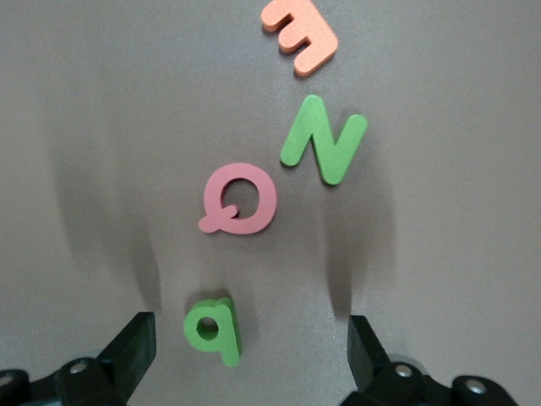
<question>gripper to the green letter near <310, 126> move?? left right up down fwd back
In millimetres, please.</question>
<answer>right: 26, up: 98, back: 16</answer>
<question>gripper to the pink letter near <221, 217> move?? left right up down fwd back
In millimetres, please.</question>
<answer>left: 13, up: 59, back: 12</answer>
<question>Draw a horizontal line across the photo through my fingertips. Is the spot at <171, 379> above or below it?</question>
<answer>below</answer>
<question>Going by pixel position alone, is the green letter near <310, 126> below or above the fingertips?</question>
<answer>above</answer>
